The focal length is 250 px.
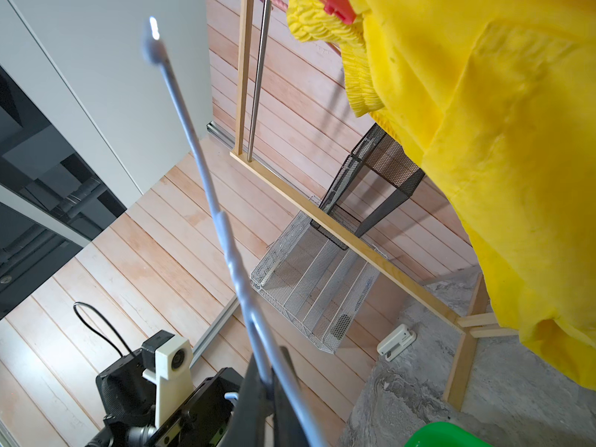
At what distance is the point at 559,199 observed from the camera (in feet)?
0.389

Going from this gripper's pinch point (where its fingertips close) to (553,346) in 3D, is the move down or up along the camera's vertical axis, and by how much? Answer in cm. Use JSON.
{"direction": "down", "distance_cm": 8.4}

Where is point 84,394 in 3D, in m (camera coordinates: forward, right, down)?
(0.629, -0.588, 0.440)

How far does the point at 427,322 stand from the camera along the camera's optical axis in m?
0.682

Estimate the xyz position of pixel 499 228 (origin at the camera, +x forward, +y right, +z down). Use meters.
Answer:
(0.136, 0.099, 0.002)

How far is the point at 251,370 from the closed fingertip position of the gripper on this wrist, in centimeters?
1.8

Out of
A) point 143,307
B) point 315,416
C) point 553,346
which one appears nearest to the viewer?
point 315,416

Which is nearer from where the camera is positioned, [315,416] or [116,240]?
[315,416]

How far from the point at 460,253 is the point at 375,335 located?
1.148 feet

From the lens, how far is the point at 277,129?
0.806m

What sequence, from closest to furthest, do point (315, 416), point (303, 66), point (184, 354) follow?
point (315, 416), point (184, 354), point (303, 66)

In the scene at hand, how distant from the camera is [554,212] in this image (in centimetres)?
12.3

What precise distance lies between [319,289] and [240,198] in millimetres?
426

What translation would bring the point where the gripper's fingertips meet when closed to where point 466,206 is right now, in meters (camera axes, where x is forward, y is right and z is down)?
(0.041, 0.094, -0.058)

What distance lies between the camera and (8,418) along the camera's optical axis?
1.876 feet

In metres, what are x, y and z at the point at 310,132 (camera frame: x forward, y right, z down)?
(0.741, 0.031, -0.250)

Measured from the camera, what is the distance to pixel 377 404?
63.5cm

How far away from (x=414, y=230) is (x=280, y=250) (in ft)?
1.273

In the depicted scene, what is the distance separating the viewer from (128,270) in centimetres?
76.7

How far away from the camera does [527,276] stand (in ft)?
0.512

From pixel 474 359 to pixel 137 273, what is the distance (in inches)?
35.05

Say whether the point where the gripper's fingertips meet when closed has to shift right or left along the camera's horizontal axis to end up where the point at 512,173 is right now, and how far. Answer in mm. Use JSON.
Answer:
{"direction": "right", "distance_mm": 99}

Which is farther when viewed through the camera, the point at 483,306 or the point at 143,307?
the point at 143,307

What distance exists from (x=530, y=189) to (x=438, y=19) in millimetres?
77

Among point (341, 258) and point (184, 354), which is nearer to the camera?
point (184, 354)

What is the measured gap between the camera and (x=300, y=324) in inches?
29.95

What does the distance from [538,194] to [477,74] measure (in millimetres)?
59
